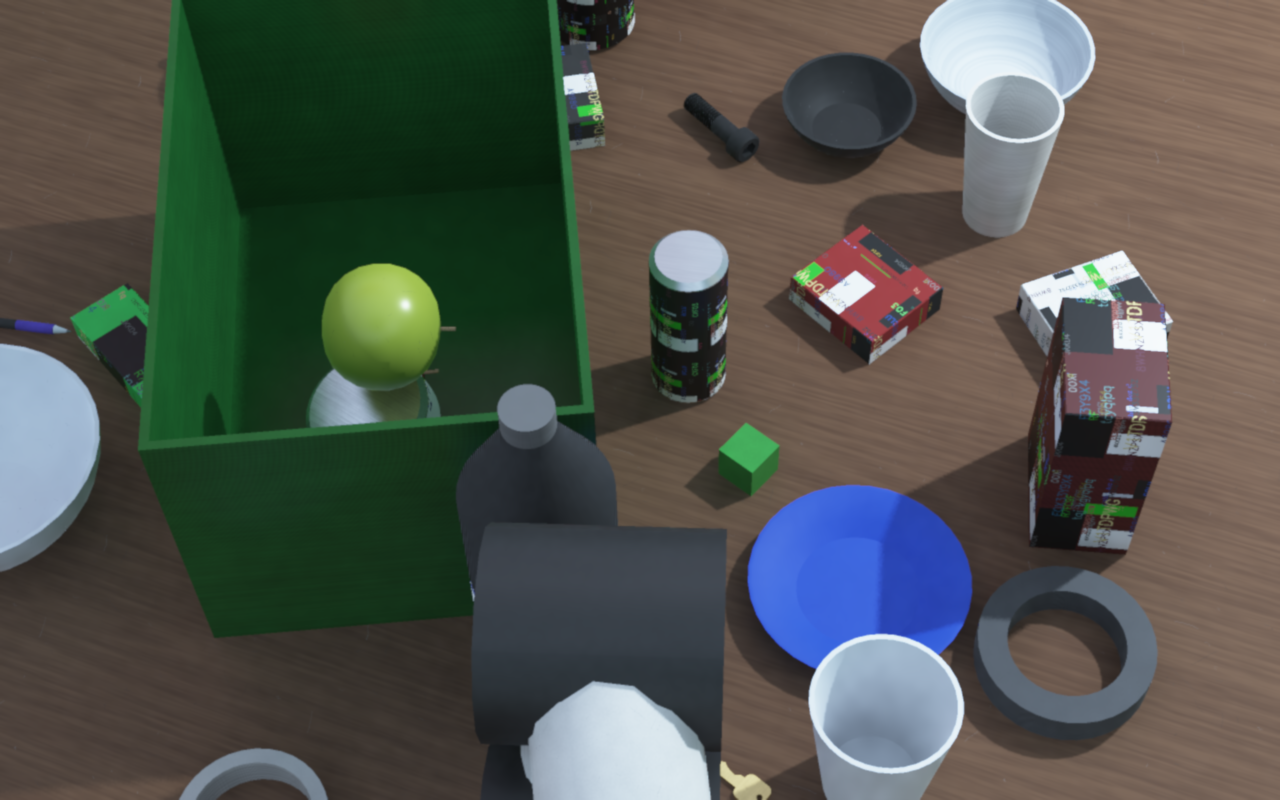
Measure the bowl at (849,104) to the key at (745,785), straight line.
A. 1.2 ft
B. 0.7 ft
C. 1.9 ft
C. 1.9 ft
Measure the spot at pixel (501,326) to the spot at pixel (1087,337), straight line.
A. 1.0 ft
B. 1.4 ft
B. 1.4 ft
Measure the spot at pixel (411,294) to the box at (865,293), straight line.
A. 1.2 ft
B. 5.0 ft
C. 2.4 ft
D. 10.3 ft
A. 1.2 ft
